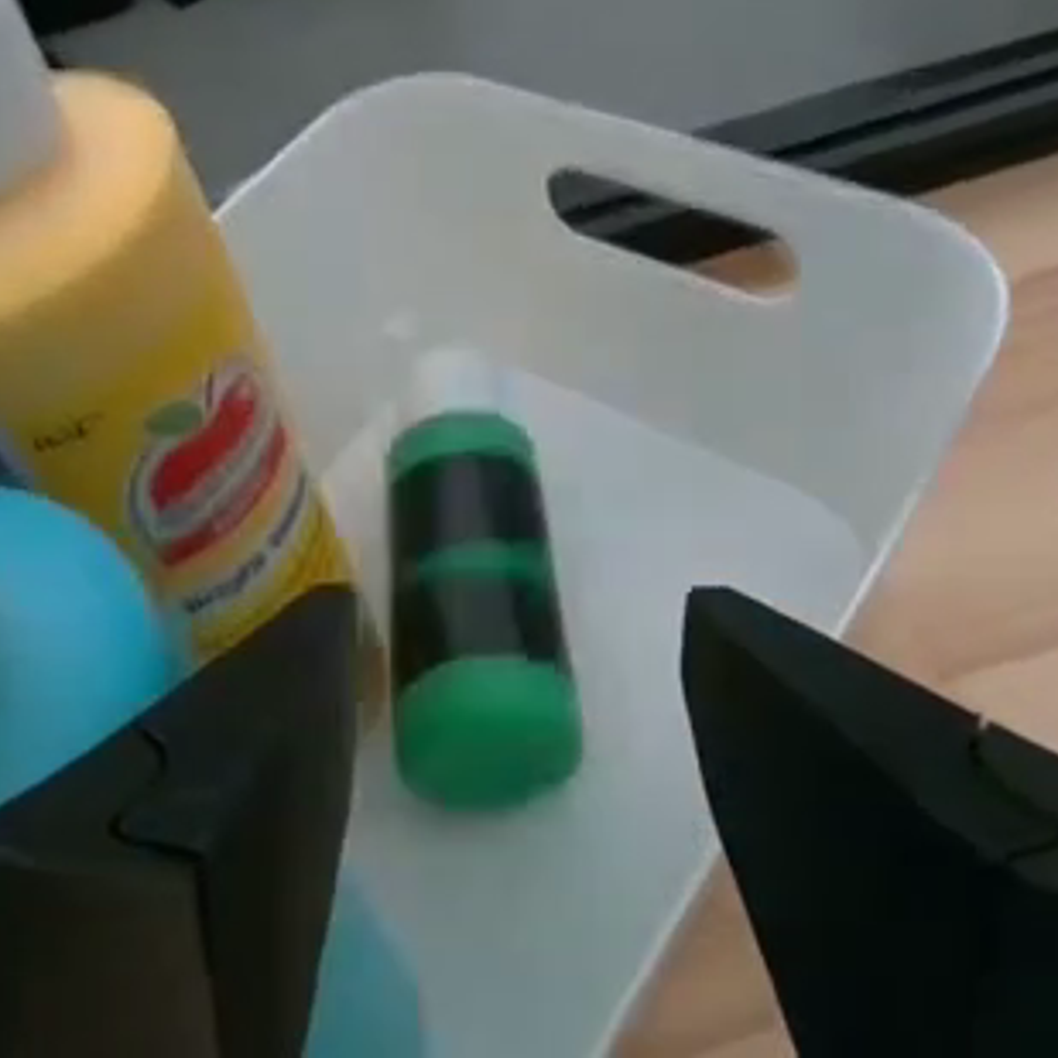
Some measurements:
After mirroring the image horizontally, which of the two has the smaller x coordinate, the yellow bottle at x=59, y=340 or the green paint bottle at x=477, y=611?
the green paint bottle

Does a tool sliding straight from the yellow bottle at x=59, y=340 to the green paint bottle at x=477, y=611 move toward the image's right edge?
yes

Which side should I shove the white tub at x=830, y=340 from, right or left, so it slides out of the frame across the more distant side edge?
right

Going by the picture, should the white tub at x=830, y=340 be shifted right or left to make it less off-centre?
left

